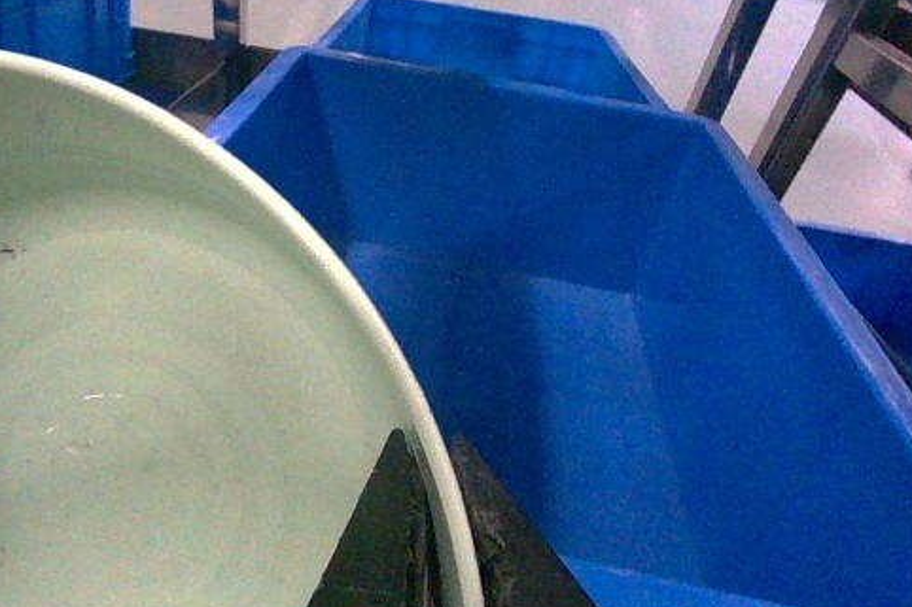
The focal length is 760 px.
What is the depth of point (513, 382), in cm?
56.9
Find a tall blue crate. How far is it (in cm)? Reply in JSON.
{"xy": [23, 17], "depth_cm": 79.4}
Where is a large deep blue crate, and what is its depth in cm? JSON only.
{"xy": [543, 52], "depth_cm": 100.2}
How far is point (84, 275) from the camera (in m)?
0.112
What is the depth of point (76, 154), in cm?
9.6
